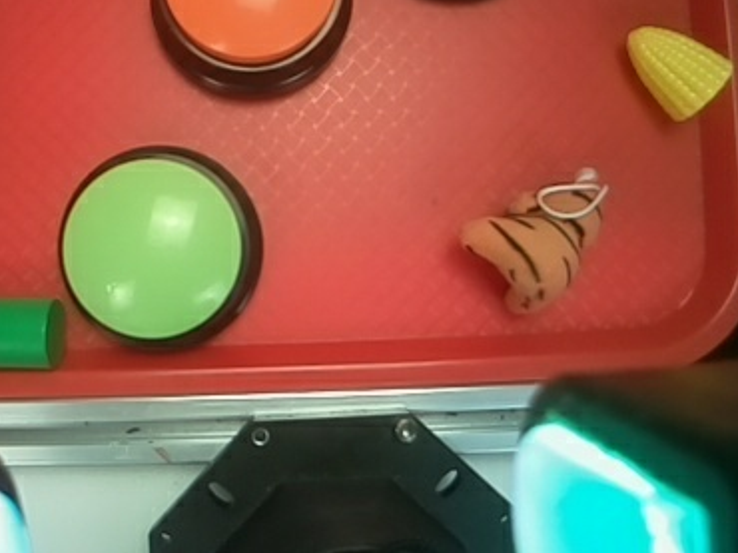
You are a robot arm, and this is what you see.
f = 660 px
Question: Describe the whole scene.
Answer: A red tray with a raised rim holds several small objects spread out across its surface. The tray sits beside a metal rail, and dark parts of the gripper show along the bottom of the view. A bright cyan glow appears in the lower right corner.

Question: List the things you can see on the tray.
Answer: The tray holds an orange button, a light green button, a green cylinder or block, a small striped plush toy with a white loop, a yellow toy corn cob and part of a dark object at the top edge.

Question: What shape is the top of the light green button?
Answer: The top of the light green button is round.

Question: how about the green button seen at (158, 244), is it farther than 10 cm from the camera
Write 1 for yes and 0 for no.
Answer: 1

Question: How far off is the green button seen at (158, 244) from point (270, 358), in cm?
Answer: 7.1

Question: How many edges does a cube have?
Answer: A cube has twelve edges.

